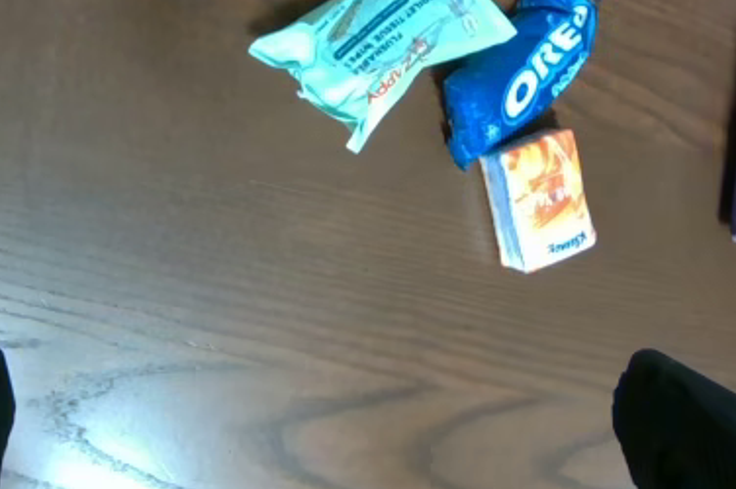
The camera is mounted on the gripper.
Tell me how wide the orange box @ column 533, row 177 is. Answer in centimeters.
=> 5.4 centimeters.
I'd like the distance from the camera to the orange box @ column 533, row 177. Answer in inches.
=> 14.2 inches.
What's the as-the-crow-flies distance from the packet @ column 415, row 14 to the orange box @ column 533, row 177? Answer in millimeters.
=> 118 millimeters.
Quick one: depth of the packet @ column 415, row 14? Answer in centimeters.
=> 32.0 centimeters.
